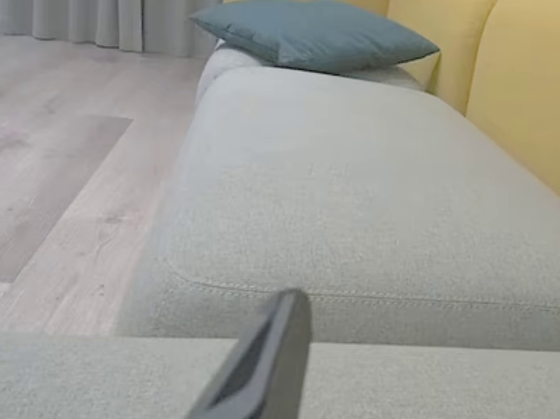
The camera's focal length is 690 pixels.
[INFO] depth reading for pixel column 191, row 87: 3080 millimetres
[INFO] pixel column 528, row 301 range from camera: 646 millimetres
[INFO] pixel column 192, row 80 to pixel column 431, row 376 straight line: 2896 millimetres
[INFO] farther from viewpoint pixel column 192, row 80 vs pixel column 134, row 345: pixel column 192, row 80
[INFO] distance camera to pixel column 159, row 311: 646 millimetres
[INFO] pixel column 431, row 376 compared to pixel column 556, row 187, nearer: pixel column 431, row 376
